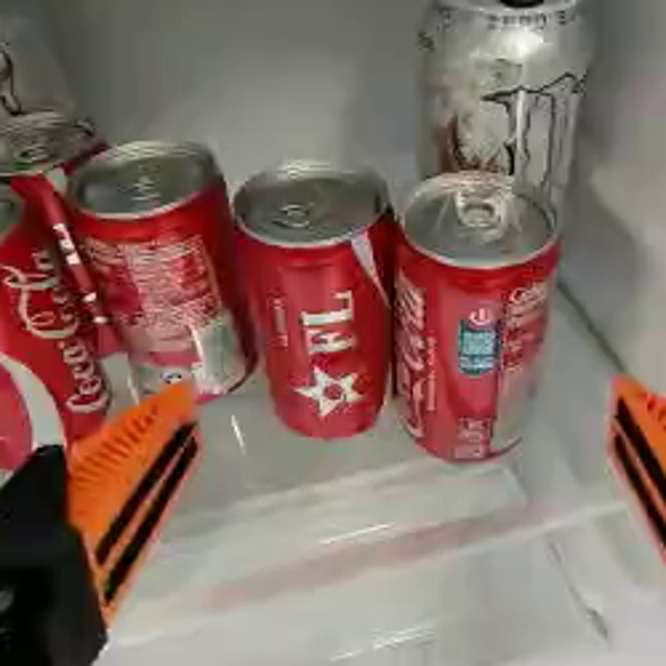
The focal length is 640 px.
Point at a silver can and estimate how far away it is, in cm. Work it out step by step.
Position in the image: (504, 91)
Opposite edges: (421, 68), (582, 95)
Apparent size = √((582 − 421)² + (95 − 68)²) = 163 px
Actual size ≈ 6.0 cm
Depth = focal length × actual size / apparent size = 640 × 6.0 / 163 = 23.6 cm
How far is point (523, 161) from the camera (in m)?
0.241
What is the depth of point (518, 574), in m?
0.398
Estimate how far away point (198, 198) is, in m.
0.228
